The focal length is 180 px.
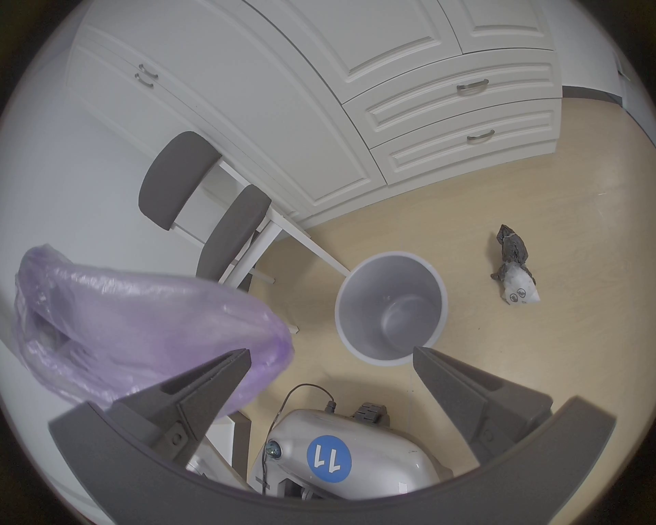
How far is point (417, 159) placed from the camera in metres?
0.558

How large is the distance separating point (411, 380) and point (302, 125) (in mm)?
853

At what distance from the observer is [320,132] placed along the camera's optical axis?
1.696ft

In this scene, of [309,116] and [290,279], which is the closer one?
[309,116]

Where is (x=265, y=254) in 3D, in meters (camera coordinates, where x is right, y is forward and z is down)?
(-0.434, 1.205, -0.059)

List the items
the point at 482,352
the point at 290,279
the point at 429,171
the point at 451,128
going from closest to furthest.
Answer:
the point at 482,352, the point at 451,128, the point at 429,171, the point at 290,279

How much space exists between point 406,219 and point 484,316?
0.440 metres

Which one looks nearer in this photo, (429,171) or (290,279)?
(429,171)

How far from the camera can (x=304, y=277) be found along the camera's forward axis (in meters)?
0.860

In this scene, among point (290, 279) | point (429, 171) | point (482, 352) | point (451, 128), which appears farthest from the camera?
point (290, 279)

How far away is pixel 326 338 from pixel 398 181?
0.685 m

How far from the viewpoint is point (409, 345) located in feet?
1.506

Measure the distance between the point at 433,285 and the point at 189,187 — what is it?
844 mm

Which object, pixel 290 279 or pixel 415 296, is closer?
pixel 415 296

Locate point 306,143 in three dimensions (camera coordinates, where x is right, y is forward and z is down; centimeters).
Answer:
(-7.7, 55.8, -42.6)

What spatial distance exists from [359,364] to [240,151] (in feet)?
2.923

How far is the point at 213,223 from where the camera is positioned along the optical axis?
99.8 centimetres

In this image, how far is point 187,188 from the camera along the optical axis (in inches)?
21.32

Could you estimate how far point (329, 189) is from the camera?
743mm

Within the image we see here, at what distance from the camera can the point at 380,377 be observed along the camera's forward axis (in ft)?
1.535

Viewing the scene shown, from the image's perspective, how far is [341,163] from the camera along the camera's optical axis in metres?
0.625

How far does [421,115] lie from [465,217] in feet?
1.208

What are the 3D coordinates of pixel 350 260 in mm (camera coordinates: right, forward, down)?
(94, 743, -10)
